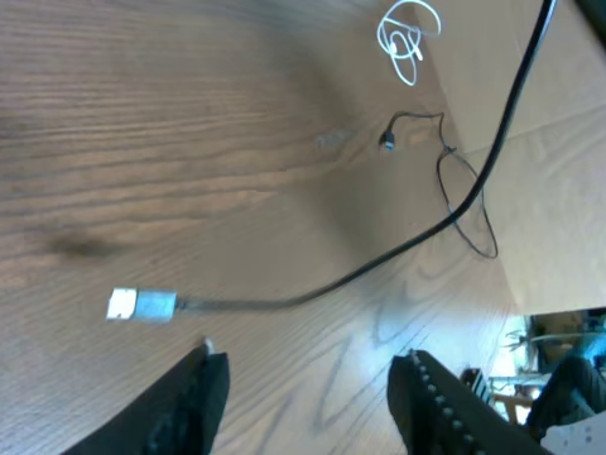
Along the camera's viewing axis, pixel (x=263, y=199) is sixteen inches out.
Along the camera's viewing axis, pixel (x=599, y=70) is thirty inches out.
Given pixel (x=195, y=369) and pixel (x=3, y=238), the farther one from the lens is pixel (x=3, y=238).
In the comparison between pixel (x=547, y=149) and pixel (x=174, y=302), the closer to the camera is pixel (x=174, y=302).
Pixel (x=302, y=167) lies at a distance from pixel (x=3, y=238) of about twelve inches.
